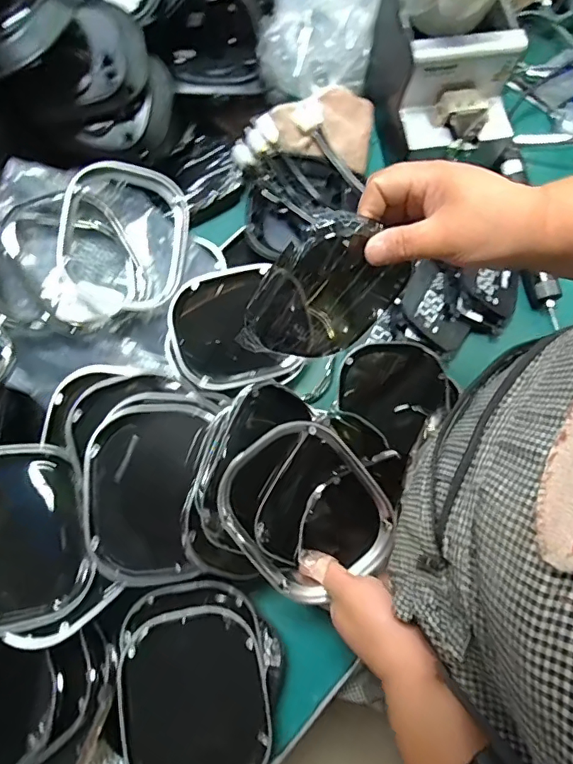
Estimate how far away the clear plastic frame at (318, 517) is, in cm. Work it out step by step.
Endpoints: (265, 433), (375, 575)
Physical size ≈ 14.7 cm
Size in the image = √((375 - 265)² + (575 - 433)²) = 180 px
Focal length ≈ 500 px
Distance from the camera = focal length × physical size / size in the image = 500 × 14.7 / 180 = 40.8 cm
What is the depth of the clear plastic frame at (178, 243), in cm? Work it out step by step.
Endpoints: (122, 162), (122, 312)
Physical size ≈ 15.5 cm
Size in the image = 312 - 162 = 150 px
Distance from the camera = focal length × physical size / size in the image = 500 × 15.5 / 150 = 51.7 cm
